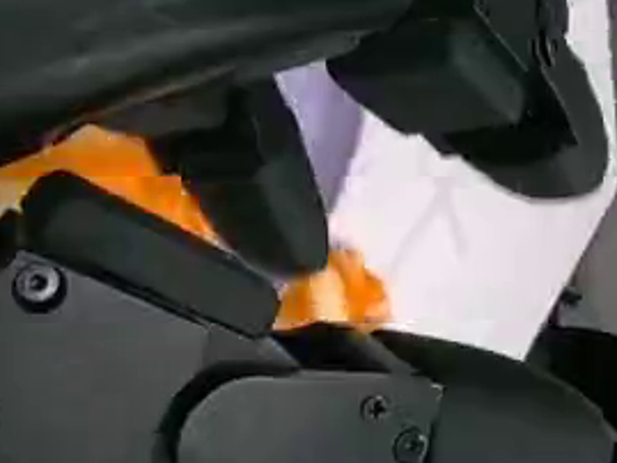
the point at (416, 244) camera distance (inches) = 20
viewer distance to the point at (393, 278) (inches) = 20
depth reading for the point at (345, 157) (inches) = 15
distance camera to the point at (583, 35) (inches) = 24
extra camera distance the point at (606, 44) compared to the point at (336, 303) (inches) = 9
